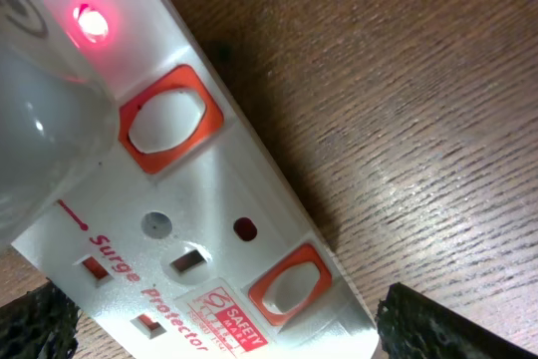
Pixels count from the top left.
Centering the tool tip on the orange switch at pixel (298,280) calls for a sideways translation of 1.8 centimetres right.
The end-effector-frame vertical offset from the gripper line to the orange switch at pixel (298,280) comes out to 1.0 centimetres up.
